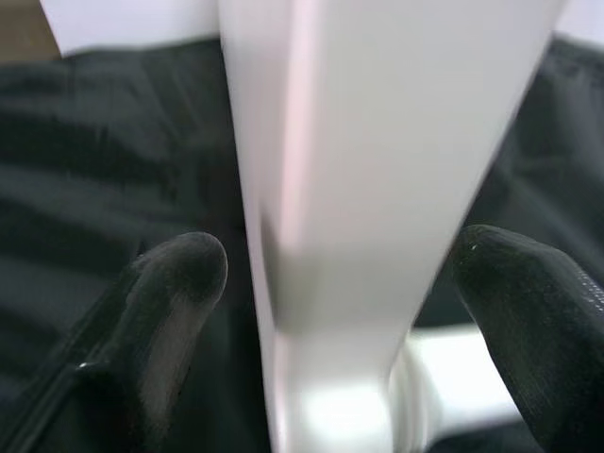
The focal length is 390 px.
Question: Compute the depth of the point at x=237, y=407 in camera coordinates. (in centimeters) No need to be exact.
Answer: Roughly 15 cm

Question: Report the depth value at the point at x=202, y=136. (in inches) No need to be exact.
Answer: Roughly 12 in

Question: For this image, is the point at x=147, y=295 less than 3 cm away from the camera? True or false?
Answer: False

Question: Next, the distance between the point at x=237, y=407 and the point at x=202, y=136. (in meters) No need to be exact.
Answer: Roughly 0.22 m

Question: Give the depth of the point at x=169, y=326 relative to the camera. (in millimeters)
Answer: Roughly 67 mm

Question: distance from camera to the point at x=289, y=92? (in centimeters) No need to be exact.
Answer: Roughly 6 cm

